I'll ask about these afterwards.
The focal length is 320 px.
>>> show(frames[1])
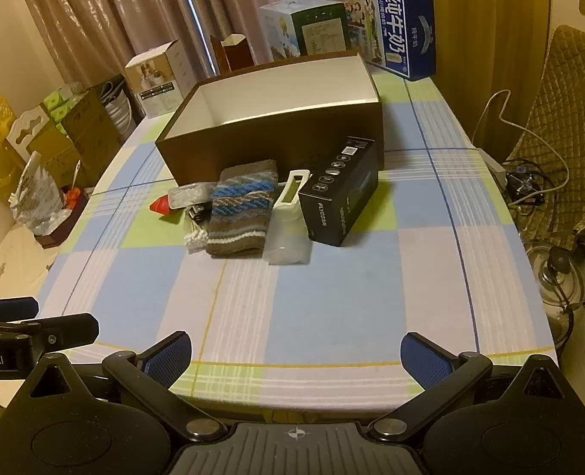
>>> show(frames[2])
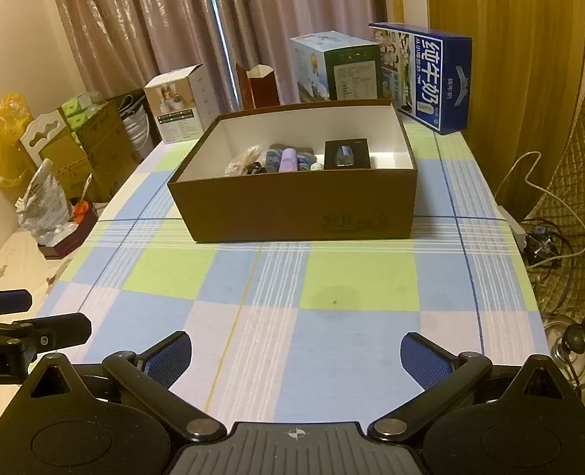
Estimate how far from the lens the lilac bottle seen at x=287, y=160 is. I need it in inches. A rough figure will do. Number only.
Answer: 22
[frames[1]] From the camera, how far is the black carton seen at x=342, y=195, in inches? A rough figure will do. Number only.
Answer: 14
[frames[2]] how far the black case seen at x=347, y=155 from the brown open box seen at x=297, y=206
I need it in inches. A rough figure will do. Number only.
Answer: 7
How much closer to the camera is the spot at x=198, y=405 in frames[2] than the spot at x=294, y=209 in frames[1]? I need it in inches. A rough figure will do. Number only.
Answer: 4
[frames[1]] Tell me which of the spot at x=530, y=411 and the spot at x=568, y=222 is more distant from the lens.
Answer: spot at x=568, y=222
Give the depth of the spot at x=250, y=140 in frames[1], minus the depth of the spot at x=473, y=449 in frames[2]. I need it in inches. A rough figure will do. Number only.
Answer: 16
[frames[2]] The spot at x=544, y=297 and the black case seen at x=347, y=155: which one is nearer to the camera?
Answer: black case seen at x=347, y=155
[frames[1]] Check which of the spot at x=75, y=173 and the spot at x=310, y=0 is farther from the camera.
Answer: spot at x=75, y=173
